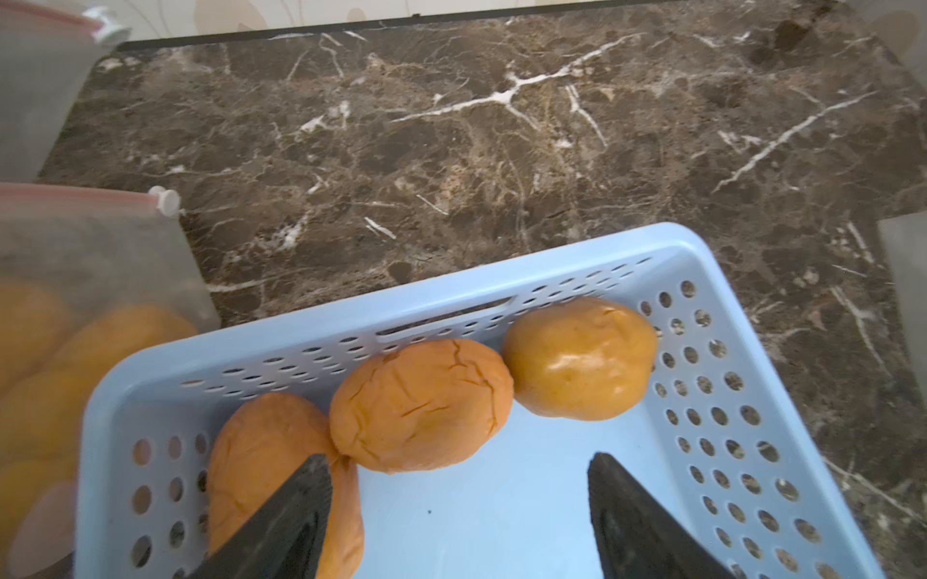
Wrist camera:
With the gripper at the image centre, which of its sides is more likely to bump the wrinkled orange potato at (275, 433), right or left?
left
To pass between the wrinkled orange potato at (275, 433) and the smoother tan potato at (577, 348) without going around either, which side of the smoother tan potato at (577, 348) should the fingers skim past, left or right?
left
